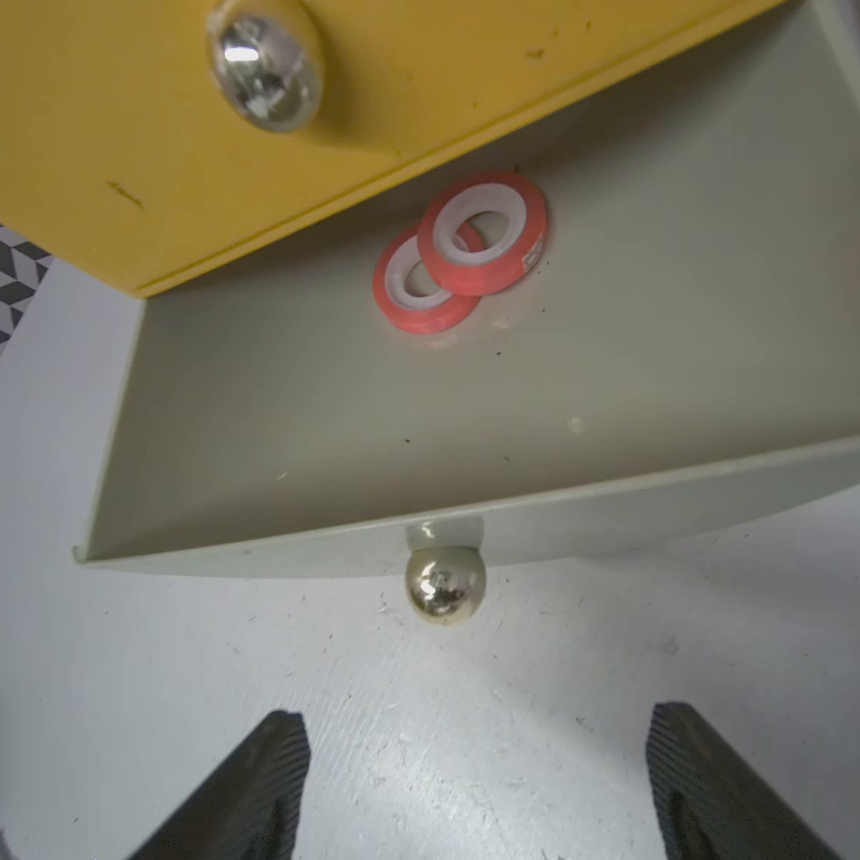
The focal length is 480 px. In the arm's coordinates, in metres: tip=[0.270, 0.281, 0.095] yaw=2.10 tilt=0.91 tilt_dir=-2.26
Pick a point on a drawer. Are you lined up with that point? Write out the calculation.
Drawer: pixel (59, 109)
Where the gripper would land if lowered vertically: (554, 693)
Gap right in the picture ≈ -0.062 m
Gap up in the picture ≈ 0.110 m
Picture right, in the arm's axes = (cos(yaw), sin(yaw)) = (cos(2.10), sin(2.10)) = (-0.505, 0.863)
Picture up, in the arm's axes = (-sin(yaw), cos(yaw)) = (-0.863, -0.505)
Move = gap right * picture right + gap up * picture up = -0.062 * (-0.505, 0.863) + 0.110 * (-0.863, -0.505) = (-0.064, -0.109) m
Goal = tip + move = (0.270, 0.281) + (-0.064, -0.109) = (0.206, 0.172) m
Distance to move = sqrt((-0.064)^2 + (-0.109)^2) = 0.126 m
Lined up (within 0.02 m)? 0.126 >= 0.02, so no
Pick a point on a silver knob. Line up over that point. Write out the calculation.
Silver knob: pixel (260, 34)
Where the gripper would land if lowered vertically: (554, 693)
Gap right in the picture ≈ -0.009 m
Gap up in the picture ≈ 0.103 m
Picture right, in the arm's axes = (cos(yaw), sin(yaw)) = (cos(2.10), sin(2.10)) = (-0.505, 0.863)
Picture up, in the arm's axes = (-sin(yaw), cos(yaw)) = (-0.863, -0.505)
Move = gap right * picture right + gap up * picture up = -0.009 * (-0.505, 0.863) + 0.103 * (-0.863, -0.505) = (-0.084, -0.060) m
Goal = tip + move = (0.270, 0.281) + (-0.084, -0.060) = (0.186, 0.221) m
Distance to move = sqrt((-0.084)^2 + (-0.060)^2) = 0.103 m
Lined up before moving (within 0.02 m)? 0.103 >= 0.02, so no
